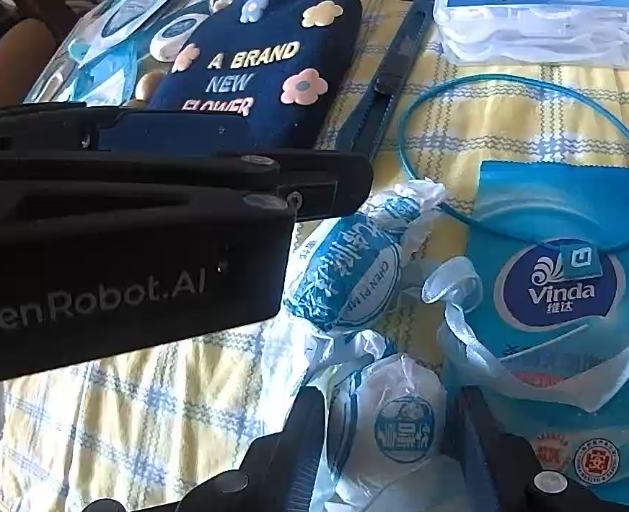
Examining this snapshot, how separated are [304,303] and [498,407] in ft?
0.203

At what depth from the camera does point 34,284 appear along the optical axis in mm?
45

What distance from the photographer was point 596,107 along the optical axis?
5.50 inches

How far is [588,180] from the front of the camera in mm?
128

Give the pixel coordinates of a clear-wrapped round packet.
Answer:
[397,431]

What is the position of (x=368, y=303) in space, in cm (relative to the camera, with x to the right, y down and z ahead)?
(1.5, 1.3, 12.3)

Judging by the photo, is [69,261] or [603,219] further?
[603,219]

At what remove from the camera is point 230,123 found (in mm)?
182

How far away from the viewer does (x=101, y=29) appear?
0.326m

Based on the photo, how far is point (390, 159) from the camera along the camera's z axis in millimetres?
166

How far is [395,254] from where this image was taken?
0.423 ft

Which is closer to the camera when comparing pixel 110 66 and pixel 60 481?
pixel 60 481

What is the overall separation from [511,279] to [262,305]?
0.090 m

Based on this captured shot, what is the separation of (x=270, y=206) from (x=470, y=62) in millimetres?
153

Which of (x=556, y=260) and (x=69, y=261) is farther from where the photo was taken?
(x=556, y=260)

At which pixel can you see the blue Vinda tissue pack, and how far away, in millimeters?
(562, 294), 117 millimeters

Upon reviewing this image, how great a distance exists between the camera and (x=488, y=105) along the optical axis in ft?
0.529

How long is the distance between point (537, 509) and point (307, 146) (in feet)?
0.498

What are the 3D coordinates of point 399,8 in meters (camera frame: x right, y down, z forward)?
(0.040, -0.133, 0.208)
